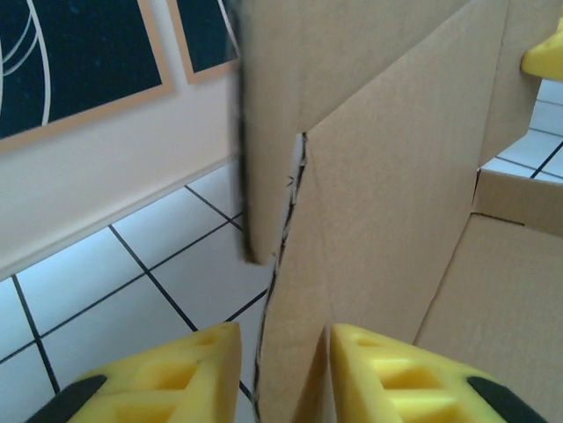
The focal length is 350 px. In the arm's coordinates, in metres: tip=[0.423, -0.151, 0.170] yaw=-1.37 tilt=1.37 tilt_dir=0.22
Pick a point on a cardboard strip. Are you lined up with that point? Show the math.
Cardboard strip: pixel (526, 202)
Spot straight below the gripper: (285, 340)
Offset right in the picture ≈ 0.209 m
Offset up in the picture ≈ 0.201 m
Picture right, in the arm's axes = (cos(yaw), sin(yaw)) = (cos(-1.37), sin(-1.37)) = (0.199, -0.980)
Picture up, in the arm's axes = (-sin(yaw), cos(yaw)) = (0.980, 0.199)
Move = offset right · picture right + offset up · picture up = 0.209 · (0.199, -0.980) + 0.201 · (0.980, 0.199) = (0.239, -0.165) m
Target = tip + move = (0.423, -0.151) + (0.239, -0.165) = (0.662, -0.316) m
Distance to move = √(0.239² + (-0.165)²) = 0.290 m
Lined up (within 0.02 m)? 0.290 ≥ 0.02, so no
